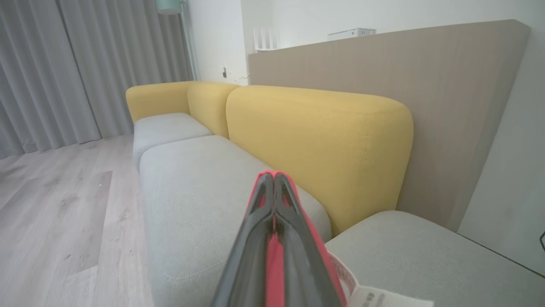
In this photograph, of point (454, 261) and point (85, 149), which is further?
point (85, 149)

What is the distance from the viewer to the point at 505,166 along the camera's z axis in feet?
2.32

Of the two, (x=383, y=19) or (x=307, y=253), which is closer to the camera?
(x=307, y=253)

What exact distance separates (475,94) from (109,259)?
1583 mm

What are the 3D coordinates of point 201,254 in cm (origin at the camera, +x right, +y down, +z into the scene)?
(-18.7, 24.2, 54.8)

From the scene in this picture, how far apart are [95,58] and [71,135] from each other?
3.624 feet

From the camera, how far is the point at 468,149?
63.6cm

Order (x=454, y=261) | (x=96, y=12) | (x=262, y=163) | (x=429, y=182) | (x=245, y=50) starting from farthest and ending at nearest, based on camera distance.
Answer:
(x=96, y=12), (x=245, y=50), (x=262, y=163), (x=429, y=182), (x=454, y=261)

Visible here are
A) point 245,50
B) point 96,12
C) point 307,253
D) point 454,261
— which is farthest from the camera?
point 96,12

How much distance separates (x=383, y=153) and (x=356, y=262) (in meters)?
0.36

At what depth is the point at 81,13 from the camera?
7.937 ft

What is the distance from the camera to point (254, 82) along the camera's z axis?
1692mm

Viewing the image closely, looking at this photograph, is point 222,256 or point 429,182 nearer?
point 222,256

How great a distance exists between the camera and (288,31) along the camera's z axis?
154.6 cm

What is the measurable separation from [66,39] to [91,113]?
0.93 metres

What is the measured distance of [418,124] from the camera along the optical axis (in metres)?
0.74

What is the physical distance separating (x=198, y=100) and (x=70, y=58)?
6.702ft

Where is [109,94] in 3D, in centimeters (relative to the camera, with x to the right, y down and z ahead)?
(-228.4, -96.7, 285.0)

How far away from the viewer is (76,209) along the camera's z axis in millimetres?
1353

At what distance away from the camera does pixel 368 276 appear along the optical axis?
0.43 m

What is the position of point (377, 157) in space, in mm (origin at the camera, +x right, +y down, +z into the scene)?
(329, -17, 648)

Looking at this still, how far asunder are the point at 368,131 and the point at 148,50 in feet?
11.34

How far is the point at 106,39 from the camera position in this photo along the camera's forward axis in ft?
8.65
